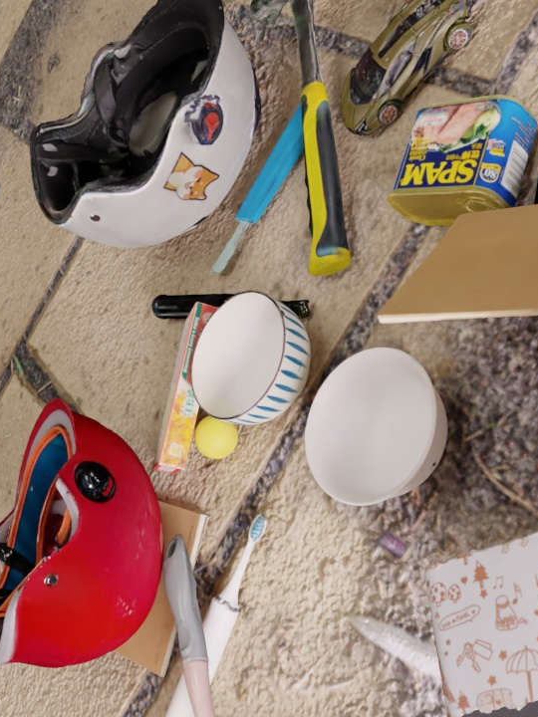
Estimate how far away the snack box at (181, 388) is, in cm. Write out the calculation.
Edges: (204, 303), (168, 473)
Physical size ≈ 16.6 cm
Apparent size = √((204 - 168)² + (473 - 303)²) = 174 px
Focal length ≈ 910 px
Depth = focal length × physical size / apparent size = 910 × 16.6 / 174 = 86.8 cm
